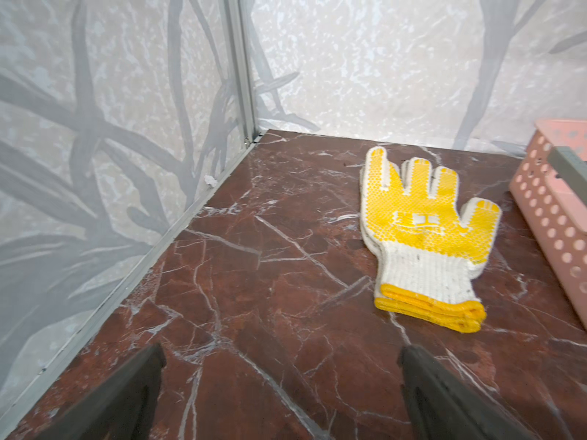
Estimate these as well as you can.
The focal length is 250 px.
Before grasping the glove at column 424, row 236, does the gripper need to go left? Yes or no?

No

What is the forward (approach-axis) distance from the jaw tips to the glove at column 424, row 236? Roughly is fine.

About 16 cm

